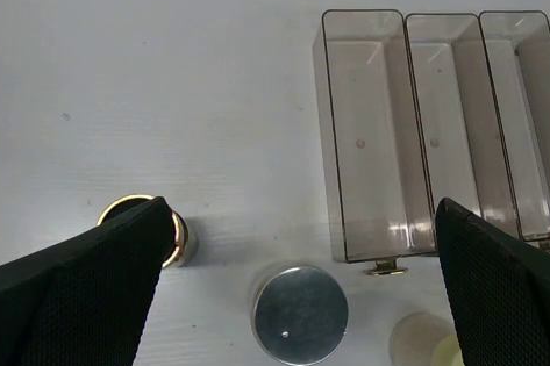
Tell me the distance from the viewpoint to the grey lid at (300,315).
26.6 centimeters.

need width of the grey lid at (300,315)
5.7 centimeters.

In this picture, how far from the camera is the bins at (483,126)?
48.5 centimeters.

